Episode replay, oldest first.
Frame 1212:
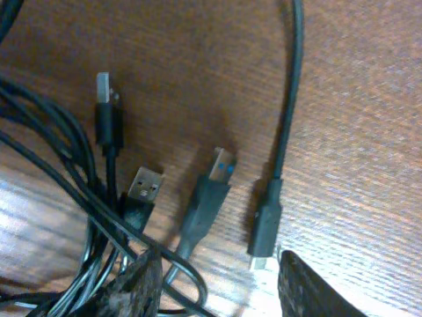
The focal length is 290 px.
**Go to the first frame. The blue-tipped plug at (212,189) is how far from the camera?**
Around 12.0 centimeters

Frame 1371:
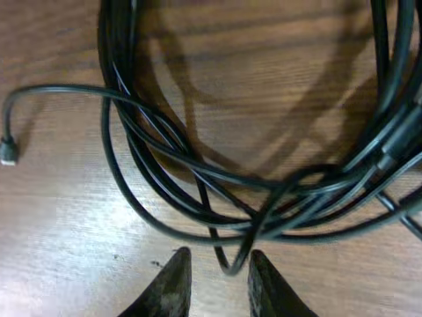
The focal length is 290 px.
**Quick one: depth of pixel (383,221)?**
Around 10.5 centimeters

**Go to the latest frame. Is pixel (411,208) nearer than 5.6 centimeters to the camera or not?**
Nope

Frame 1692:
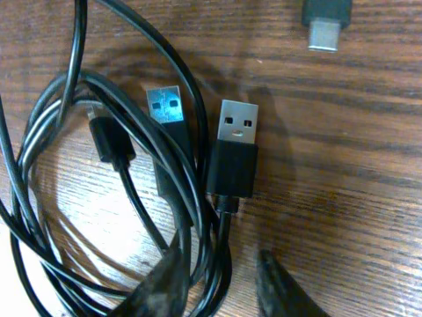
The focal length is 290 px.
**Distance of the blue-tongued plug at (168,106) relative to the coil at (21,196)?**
Around 10.1 centimeters

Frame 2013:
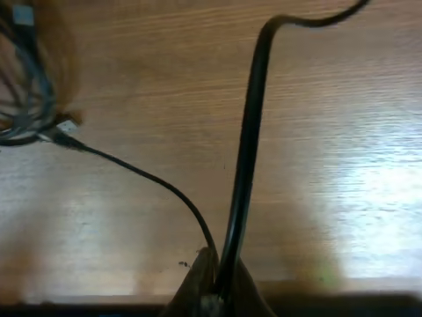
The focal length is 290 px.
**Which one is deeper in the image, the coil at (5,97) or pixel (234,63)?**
The coil at (5,97)

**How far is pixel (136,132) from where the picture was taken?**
Around 24.7 centimeters

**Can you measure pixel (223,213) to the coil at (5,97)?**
Around 21.5 centimeters

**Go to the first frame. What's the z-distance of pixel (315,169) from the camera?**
Around 12.4 centimeters

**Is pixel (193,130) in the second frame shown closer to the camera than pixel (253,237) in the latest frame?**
Yep

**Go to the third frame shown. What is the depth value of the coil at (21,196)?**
Around 14.5 centimeters

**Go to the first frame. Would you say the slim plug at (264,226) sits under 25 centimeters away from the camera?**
Yep

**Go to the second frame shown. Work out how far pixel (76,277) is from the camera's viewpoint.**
Around 21.1 centimeters

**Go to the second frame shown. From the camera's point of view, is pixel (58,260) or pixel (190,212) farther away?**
Pixel (58,260)

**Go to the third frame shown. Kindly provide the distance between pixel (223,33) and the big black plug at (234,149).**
Around 3.9 centimeters

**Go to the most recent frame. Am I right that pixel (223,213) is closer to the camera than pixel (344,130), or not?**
Nope

